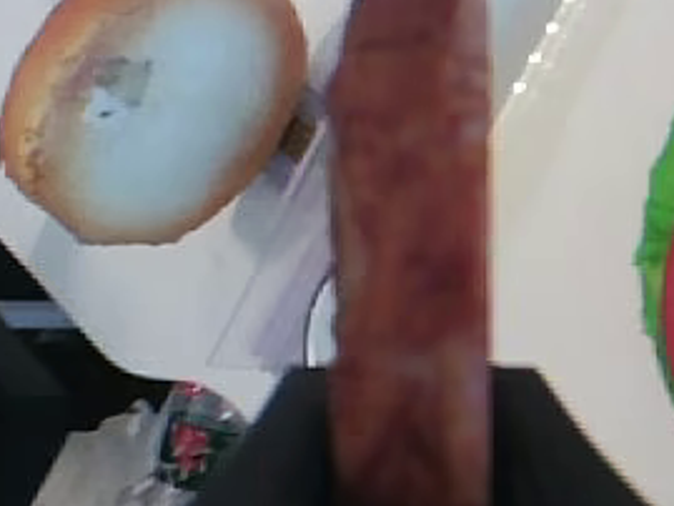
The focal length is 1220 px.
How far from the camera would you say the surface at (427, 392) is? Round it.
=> Approx. 4 inches
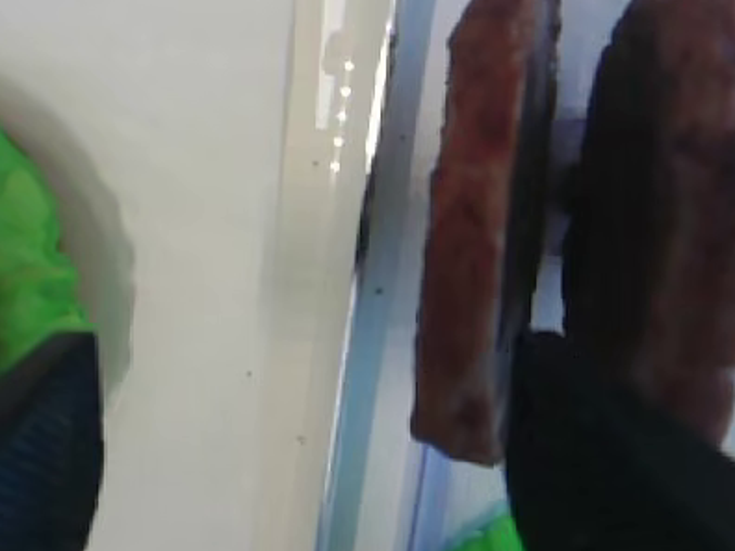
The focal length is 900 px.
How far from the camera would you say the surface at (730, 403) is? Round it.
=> Approx. 5 inches
